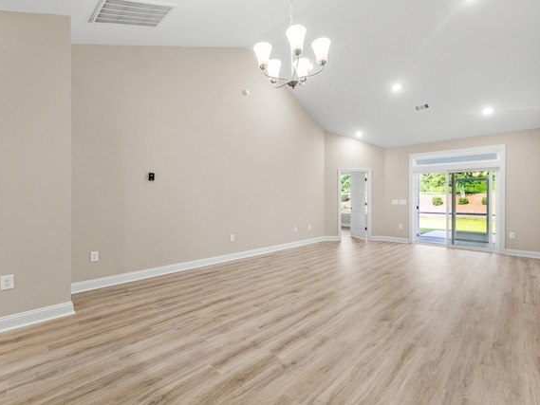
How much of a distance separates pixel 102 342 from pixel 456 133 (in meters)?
7.58

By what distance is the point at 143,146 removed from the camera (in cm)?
413

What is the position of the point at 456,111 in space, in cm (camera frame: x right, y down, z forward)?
(376, -183, 570)

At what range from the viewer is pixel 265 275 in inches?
172

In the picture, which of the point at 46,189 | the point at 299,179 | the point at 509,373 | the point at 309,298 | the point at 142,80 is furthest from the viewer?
the point at 299,179

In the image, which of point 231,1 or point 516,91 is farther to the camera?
point 516,91

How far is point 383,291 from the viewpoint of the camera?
364 cm

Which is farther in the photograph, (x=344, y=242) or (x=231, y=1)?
(x=344, y=242)

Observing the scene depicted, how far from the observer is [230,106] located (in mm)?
5258

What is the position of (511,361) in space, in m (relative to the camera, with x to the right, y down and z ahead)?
(1.76, 1.16, 2.07)

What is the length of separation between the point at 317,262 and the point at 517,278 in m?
3.02

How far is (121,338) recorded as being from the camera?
2438 millimetres

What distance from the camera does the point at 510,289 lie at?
3.75 m

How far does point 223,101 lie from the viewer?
514 centimetres

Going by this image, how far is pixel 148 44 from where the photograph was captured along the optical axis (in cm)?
409

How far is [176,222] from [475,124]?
6.38 metres

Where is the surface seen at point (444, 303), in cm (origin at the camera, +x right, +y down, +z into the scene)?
(201, 115, 325)

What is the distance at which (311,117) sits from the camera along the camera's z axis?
740 centimetres

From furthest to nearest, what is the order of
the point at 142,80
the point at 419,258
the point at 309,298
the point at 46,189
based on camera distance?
1. the point at 419,258
2. the point at 142,80
3. the point at 309,298
4. the point at 46,189

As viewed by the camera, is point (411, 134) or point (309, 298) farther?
point (411, 134)

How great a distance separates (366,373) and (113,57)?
4.62 meters

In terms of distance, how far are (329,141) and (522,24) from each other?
179 inches

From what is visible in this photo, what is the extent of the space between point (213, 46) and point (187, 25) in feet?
3.76
